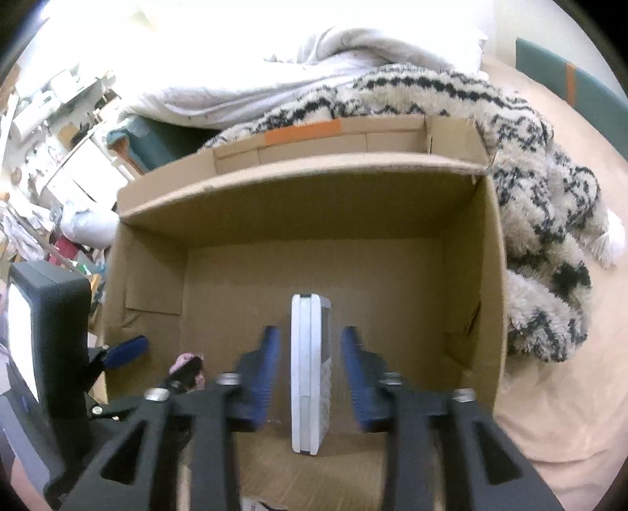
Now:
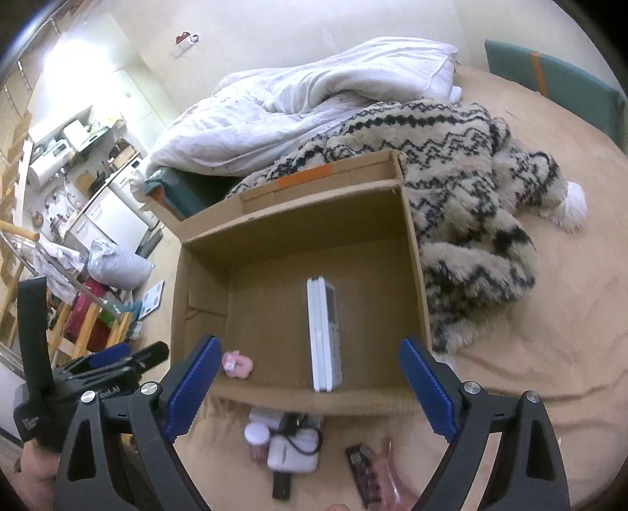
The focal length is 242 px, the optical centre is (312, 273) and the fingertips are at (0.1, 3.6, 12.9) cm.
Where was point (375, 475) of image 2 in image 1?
out of view
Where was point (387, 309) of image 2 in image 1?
[405, 344]
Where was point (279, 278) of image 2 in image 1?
[254, 273]
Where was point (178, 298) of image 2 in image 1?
[111, 296]
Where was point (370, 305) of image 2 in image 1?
[381, 334]
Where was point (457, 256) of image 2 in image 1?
[516, 290]
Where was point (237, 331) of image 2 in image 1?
[194, 338]
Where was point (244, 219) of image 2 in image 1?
[212, 184]
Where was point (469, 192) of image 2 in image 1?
[530, 198]
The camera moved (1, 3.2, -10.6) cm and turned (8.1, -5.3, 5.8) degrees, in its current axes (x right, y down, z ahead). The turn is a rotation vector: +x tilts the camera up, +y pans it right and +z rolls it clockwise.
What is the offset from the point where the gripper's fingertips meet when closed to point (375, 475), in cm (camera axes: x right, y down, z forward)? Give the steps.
Match in image 1: out of view, so can't triangulate
Depth by eye: about 17.3 cm
Right of the camera: about 6.3 cm
Down from the camera: about 20.2 cm
From the fingertips = (right, down, depth) - fingertips = (6.3, 20.2, 17.3) - (0.1, 3.6, 12.9) = (6.2, 16.6, 4.4) cm
Between the fingers? no
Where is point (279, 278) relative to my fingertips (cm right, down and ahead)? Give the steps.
Match in image 1: (254, 273)
Lens distortion: small
Without the rotation = (254, 273) rotated by (-8.1, 5.3, -5.8) degrees = (279, 312)
Disparity in y = 312 - 278 = 34 px
Pixels from centre = 312 - 273 = 39 px
Depth = (focal length * move down - pixels from centre * move ahead) / disparity = (242 * 3.2 - 39 * (-10.6)) / 34 = (774.4 - (-413.4)) / 34 = 1187.8 / 34 = 34.9 cm
Right of the camera = (x - centre x) * depth / focal length = (279 - 312) * 34.9 / 242 = -4.8 cm
Down from the camera = (y - centre y) * depth / focal length = (278 - 273) * 34.9 / 242 = 0.7 cm
From the fingertips = (right, down, depth) - fingertips = (-4.8, 0.7, 34.9) - (0.1, 3.6, 12.9) = (-4.9, -2.9, 22.0) cm
Between the fingers? no
